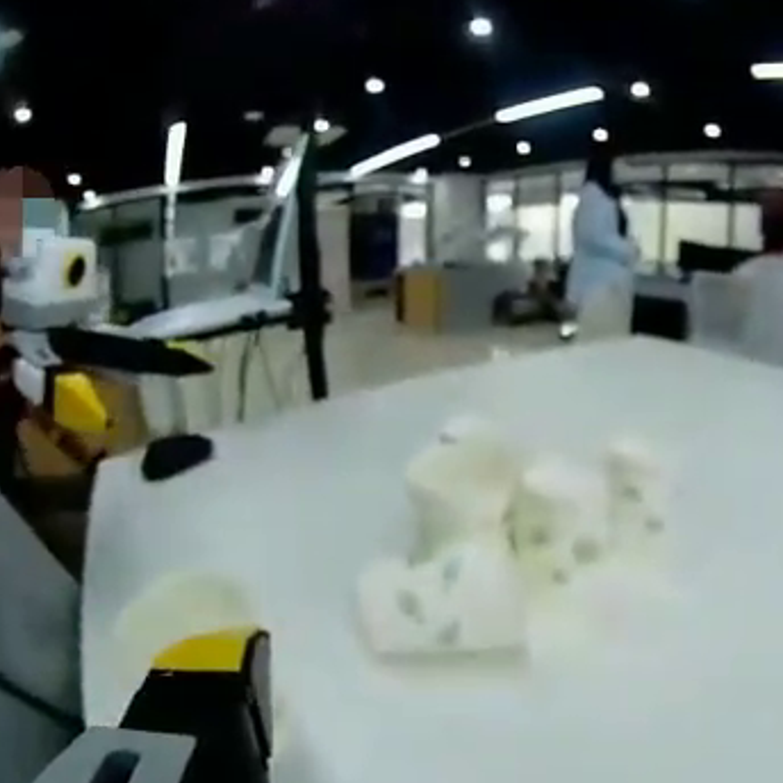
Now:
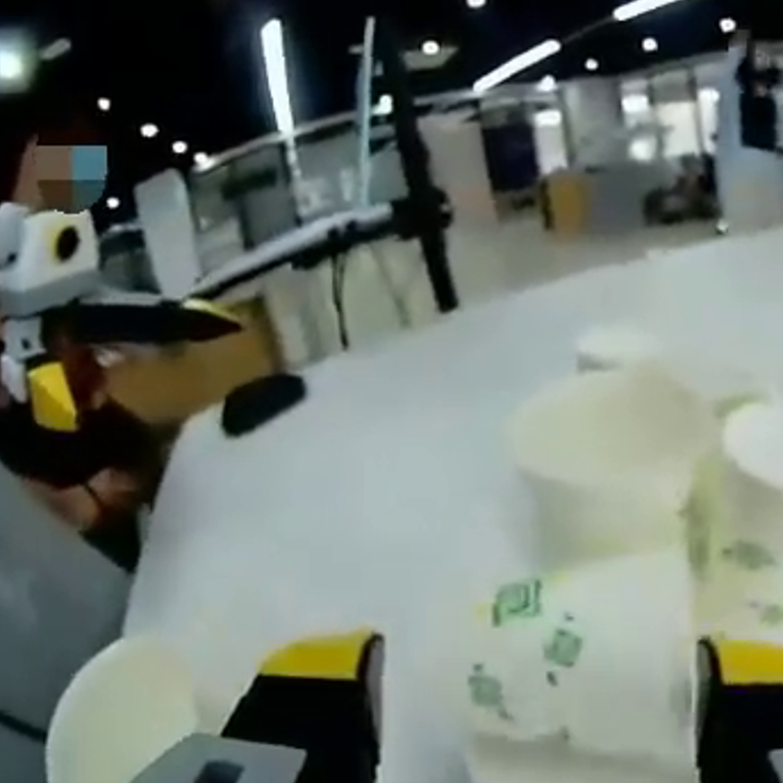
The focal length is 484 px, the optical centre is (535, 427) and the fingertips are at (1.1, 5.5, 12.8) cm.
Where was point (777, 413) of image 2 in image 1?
[557, 462]
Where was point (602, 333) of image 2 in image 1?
[462, 423]
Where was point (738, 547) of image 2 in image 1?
[532, 534]
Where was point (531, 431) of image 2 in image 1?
[423, 473]
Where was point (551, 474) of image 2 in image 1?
[434, 488]
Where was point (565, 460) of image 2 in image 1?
[442, 487]
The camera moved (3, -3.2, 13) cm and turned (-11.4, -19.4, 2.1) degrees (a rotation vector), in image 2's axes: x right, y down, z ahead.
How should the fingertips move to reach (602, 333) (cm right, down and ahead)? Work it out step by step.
In image 1: (462, 423)
Lens distortion: too large to triangulate
Depth: about 23.1 cm
Right of the camera: about 3.3 cm
Down from the camera: about -4.6 cm
Offset = (right, down, depth) - fingertips = (3.3, -4.6, 23.1) - (1.1, 5.5, 12.8) = (2.2, -10.1, 10.3) cm
Is that point where the fingertips would close? no
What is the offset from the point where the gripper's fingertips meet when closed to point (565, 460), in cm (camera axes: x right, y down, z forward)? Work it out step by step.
In image 1: (442, 487)
Lens distortion: small
Without the rotation = (442, 487) rotated by (11.4, 19.4, -2.1) degrees = (609, 390)
Parallax in y = 390 - 460 = -70 px
Pixels from centre = 390 - 427 = -37 px
Depth = (focal length * move down - pixels from centre * move ahead) / parallax = (484 * (-3.2) - (-37) * 13) / (-70) = (-1548.8 - (-481)) / (-70) = -1067.8 / (-70) = 15.3 cm
Right of the camera = (x - centre x) * depth / focal length = (565 - 535) * 15.3 / 484 = 0.9 cm
Down from the camera = (y - centre y) * depth / focal length = (460 - 427) * 15.3 / 484 = 1.0 cm
Offset = (right, down, depth) - fingertips = (0.9, 1.0, 15.3) - (1.1, 5.5, 12.8) = (-0.2, -4.5, 2.5) cm
Is that point where the fingertips would close? no
